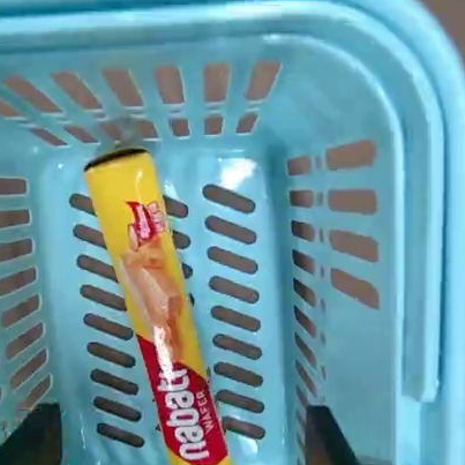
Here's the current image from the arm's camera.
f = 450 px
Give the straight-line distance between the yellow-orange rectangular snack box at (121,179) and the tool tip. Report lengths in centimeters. 11.8 cm
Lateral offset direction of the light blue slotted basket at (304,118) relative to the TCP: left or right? right
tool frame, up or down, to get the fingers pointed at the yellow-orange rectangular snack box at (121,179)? up
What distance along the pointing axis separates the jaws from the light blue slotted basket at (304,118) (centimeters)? 8.1 cm
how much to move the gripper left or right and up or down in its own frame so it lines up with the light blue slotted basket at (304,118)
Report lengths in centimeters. 5.3 cm to the right, 11.6 cm up
